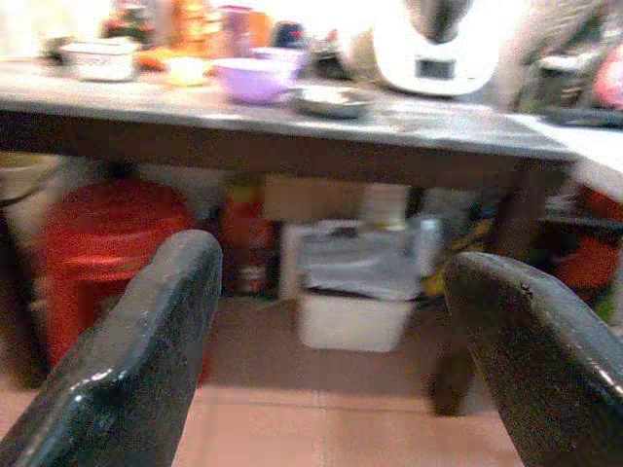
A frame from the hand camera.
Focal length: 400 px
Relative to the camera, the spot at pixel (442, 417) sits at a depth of 0.987m.
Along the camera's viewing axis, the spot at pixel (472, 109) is 0.878m out.
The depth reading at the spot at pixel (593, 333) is 0.063m.
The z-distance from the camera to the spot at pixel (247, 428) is 0.919m.
